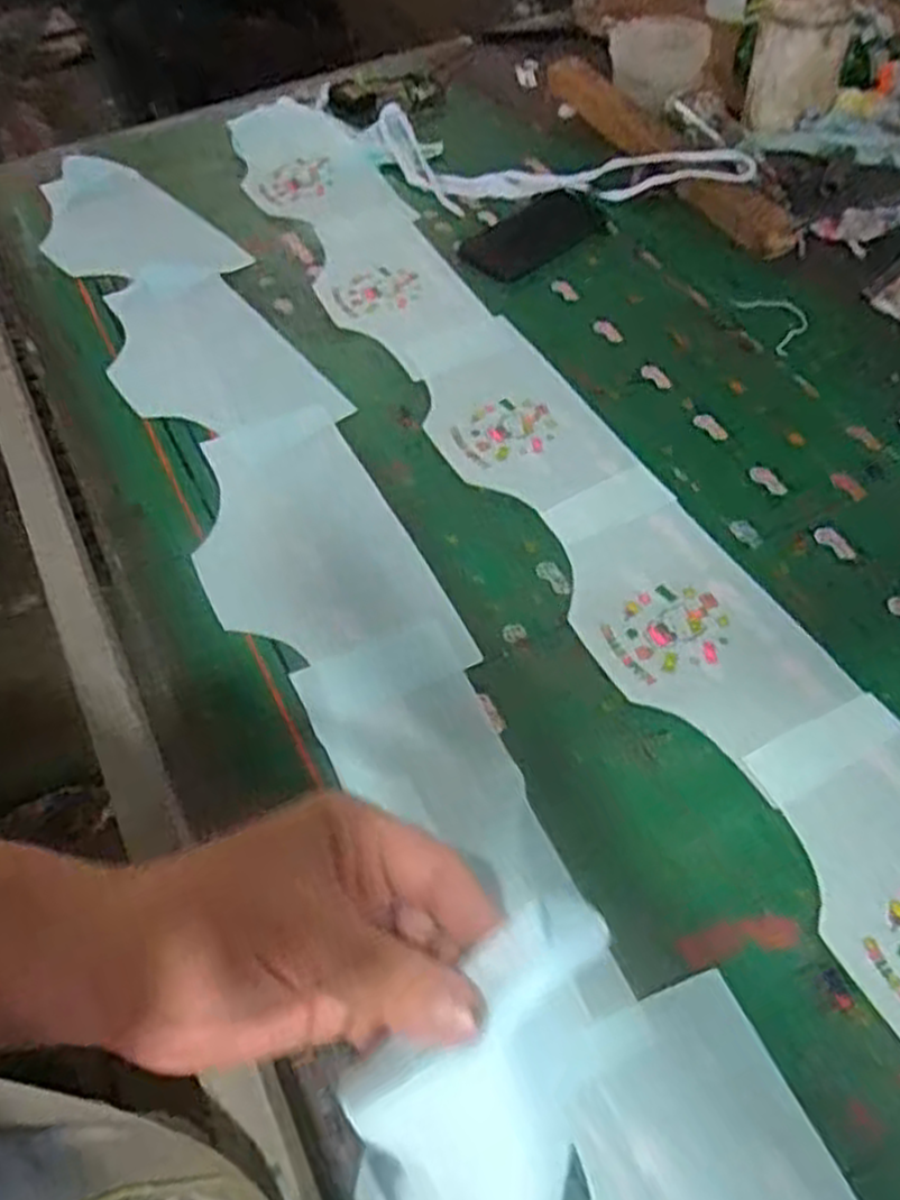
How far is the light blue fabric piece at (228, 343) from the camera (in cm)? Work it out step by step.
Edge pixels: (175, 268), (336, 423)
Actual span: about 21.2 cm
Apparent span = sqrt((336 - 175)^2 + (423 - 268)^2) = 223 px
Focal length: about 890 px
Distance = focal length * actual span / apparent span = 890 * 21.2 / 223 = 84.6 cm
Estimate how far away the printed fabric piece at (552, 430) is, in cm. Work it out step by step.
Edge pixels: (452, 335), (625, 523)
Actual span: about 21.9 cm
Apparent span = sqrt((625 - 452)^2 + (523 - 335)^2) = 255 px
Distance = focal length * actual span / apparent span = 890 * 21.9 / 255 = 76.4 cm
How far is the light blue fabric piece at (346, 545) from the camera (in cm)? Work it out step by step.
Edge pixels: (310, 407), (468, 668)
Actual span: about 23.7 cm
Apparent span = sqrt((468 - 310)^2 + (668 - 407)^2) = 305 px
Distance = focal length * actual span / apparent span = 890 * 23.7 / 305 = 69.2 cm
